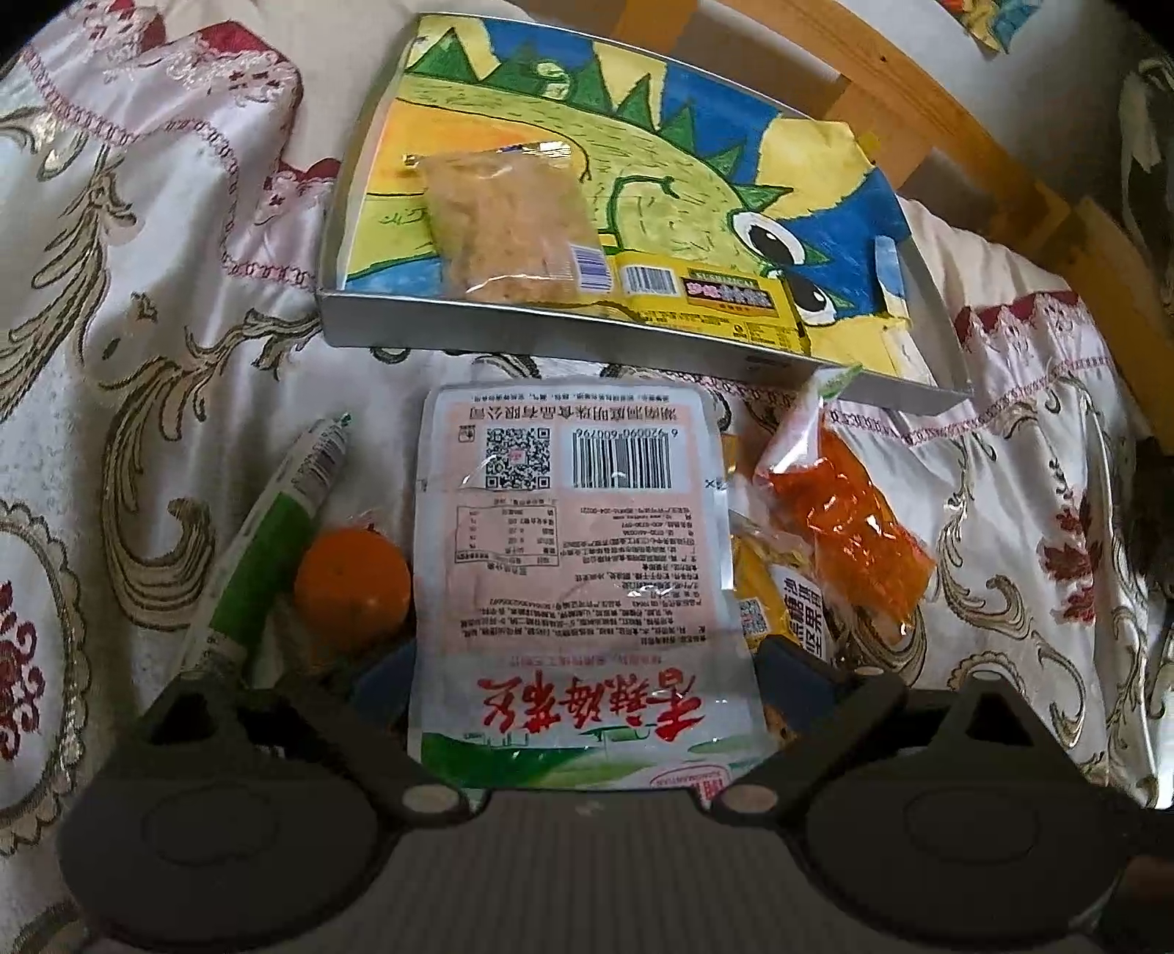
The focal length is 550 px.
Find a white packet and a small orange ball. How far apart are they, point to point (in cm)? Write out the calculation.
White packet: at (585, 654), depth ≈ 14.1 cm
Small orange ball: at (352, 588), depth ≈ 13.4 cm
Offset across the image ≈ 6.4 cm
Depth offset = 14.1 - 13.4 = 0.7 cm
Straight-line distance = sqrt(offset across the image^2 + depth offset^2) = sqrt(6.4^2 + 0.7^2) = 6.4 cm
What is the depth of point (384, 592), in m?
0.138
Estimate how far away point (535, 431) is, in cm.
16.5
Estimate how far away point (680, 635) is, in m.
0.146
